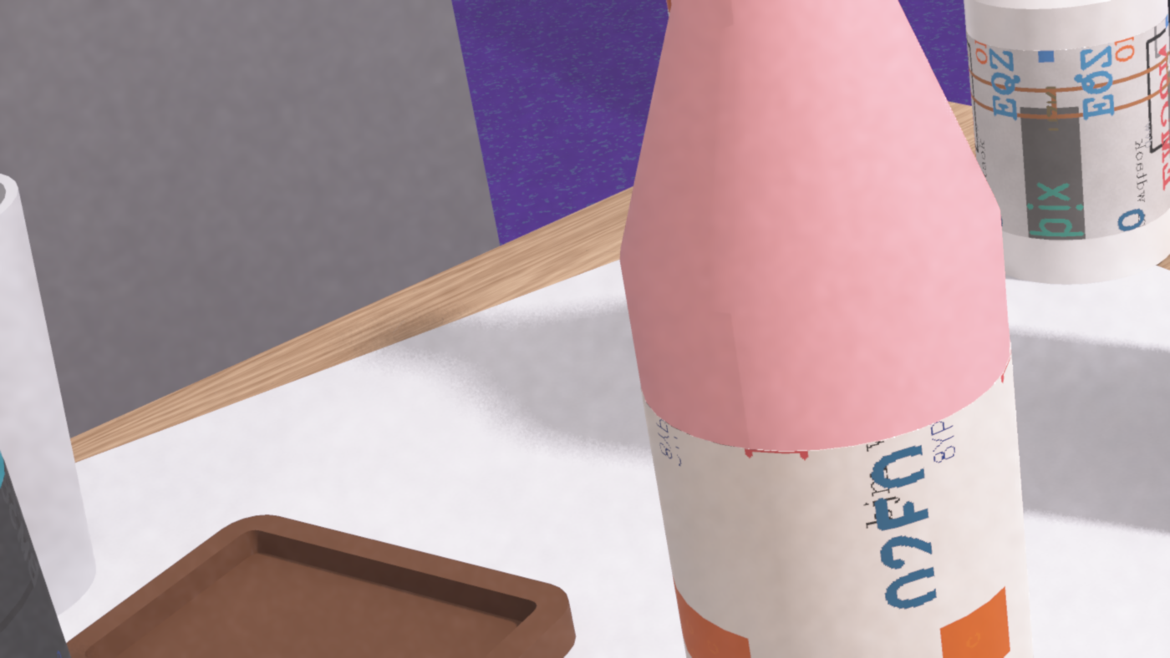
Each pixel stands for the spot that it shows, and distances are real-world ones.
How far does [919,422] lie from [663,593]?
18.9 cm

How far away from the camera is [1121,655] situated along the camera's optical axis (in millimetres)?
408

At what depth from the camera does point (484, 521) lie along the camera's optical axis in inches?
19.85

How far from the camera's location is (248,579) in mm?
491

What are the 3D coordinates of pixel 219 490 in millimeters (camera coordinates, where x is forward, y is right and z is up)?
(545, -106, -47)

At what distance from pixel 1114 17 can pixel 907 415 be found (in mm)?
299

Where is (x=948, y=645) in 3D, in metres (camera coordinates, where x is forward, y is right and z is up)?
(0.297, 0.058, -0.050)

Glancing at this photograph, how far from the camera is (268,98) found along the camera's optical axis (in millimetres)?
978

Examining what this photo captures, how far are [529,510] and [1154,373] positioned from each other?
177 millimetres

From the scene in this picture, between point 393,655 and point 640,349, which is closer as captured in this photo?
point 640,349

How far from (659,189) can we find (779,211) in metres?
0.021

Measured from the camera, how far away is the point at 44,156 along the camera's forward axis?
0.911m

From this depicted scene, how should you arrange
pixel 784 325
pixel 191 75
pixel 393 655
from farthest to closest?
pixel 191 75 → pixel 393 655 → pixel 784 325

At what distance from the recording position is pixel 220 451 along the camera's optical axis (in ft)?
1.861

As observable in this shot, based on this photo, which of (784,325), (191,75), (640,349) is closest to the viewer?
(784,325)

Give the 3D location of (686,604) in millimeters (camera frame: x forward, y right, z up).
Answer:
(313, 17, -46)

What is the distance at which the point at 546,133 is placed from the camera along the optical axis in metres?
2.977

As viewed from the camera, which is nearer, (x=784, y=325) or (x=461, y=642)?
(x=784, y=325)

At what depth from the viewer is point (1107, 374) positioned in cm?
52.1

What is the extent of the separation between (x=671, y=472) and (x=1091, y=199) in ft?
0.993

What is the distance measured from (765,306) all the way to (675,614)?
193 millimetres

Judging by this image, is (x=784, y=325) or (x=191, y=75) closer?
(x=784, y=325)

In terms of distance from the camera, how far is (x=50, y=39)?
2.947ft
